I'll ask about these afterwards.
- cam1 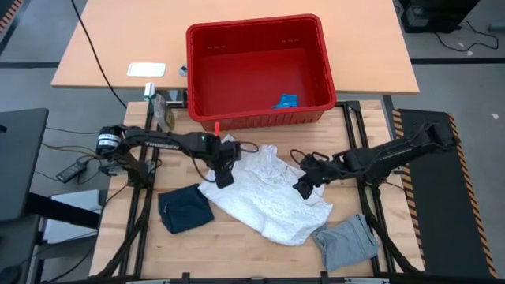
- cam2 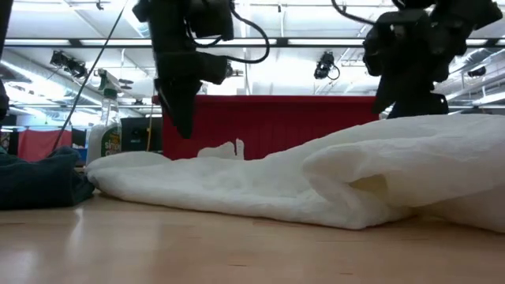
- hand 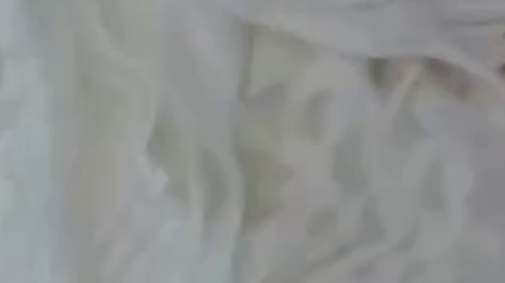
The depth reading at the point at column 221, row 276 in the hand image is 21.5 cm.
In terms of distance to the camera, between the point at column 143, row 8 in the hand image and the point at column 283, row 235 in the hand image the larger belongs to the point at column 143, row 8 in the hand image.
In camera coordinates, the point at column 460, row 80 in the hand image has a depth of 20.5 cm.
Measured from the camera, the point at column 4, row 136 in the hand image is 26.5 cm away.
